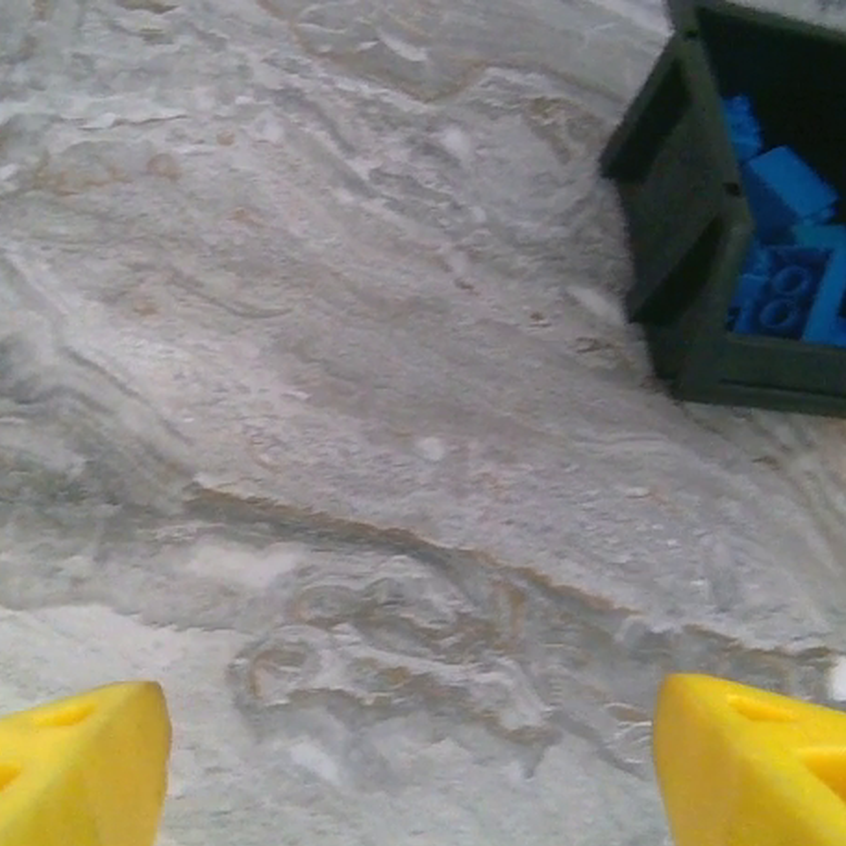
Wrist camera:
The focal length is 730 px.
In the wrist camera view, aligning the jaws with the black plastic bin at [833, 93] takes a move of 21 cm to the right and 8 cm up.
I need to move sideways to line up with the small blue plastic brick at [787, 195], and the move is 18 cm to the right.
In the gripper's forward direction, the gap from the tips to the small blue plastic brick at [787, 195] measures 29 cm.
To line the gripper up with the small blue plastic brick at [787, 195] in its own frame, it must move 3 cm up.
